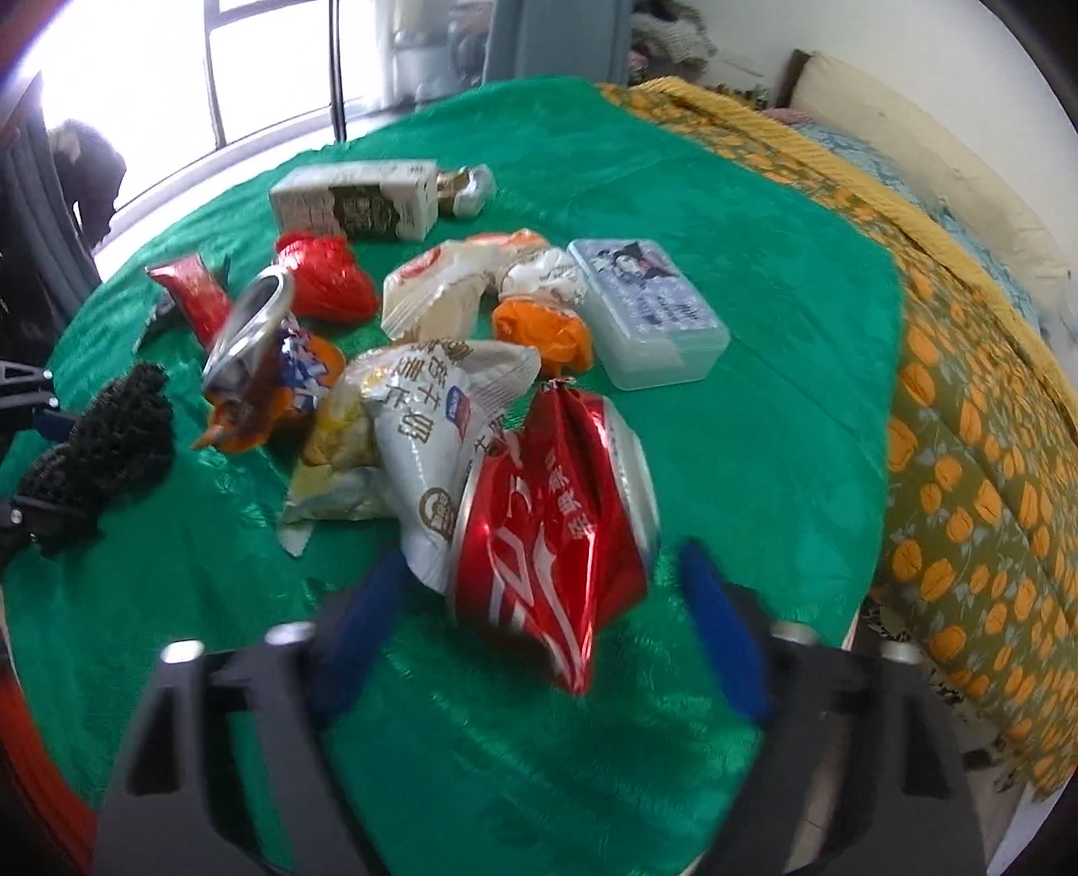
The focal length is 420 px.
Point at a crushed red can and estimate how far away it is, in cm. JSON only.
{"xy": [559, 526], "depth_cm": 10.6}
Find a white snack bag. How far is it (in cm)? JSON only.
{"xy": [438, 432], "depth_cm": 11.3}
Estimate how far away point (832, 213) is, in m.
0.421
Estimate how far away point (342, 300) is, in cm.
18.2
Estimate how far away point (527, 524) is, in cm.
10.5
